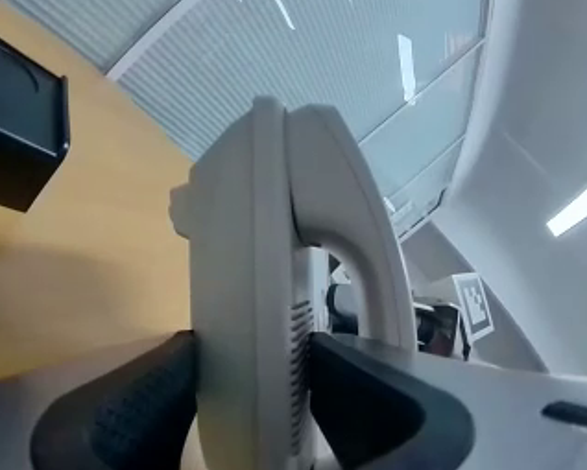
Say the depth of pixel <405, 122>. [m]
1.562 meters
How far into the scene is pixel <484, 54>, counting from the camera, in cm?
141.1 centimeters
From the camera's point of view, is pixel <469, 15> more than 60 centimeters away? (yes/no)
Yes
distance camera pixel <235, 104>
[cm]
86.3 centimeters
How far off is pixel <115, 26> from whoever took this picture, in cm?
47.6 centimeters
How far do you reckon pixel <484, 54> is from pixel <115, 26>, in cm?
201.4 centimeters
